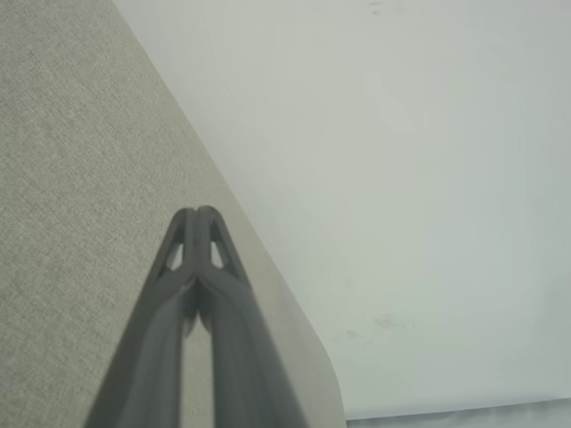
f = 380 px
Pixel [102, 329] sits 200 millimetres from the camera.
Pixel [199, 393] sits 274 millimetres from the camera.
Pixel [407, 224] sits 798 millimetres from the camera.
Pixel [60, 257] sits 185 millimetres from the camera.
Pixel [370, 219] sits 784 millimetres from the camera.
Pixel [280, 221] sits 774 millimetres from the camera.
